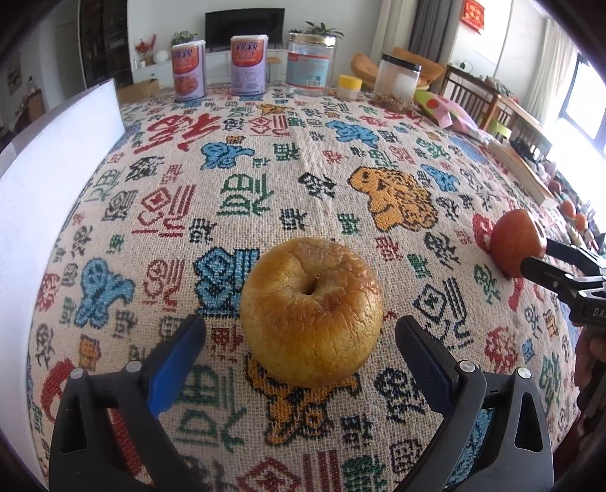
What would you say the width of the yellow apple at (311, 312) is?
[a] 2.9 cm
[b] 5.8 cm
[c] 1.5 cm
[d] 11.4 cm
b
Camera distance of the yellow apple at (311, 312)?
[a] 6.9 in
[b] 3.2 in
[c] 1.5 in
b
